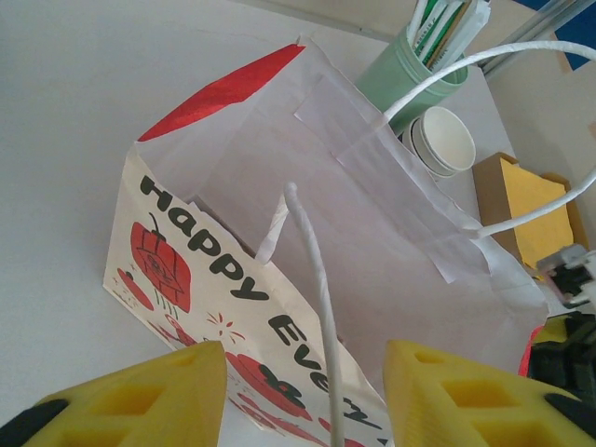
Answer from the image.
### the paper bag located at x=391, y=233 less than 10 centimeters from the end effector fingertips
no

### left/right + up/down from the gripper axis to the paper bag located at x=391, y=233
right 5.9 centimeters, down 4.0 centimeters

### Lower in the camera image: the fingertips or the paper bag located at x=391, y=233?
the fingertips

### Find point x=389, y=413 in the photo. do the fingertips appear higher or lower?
higher

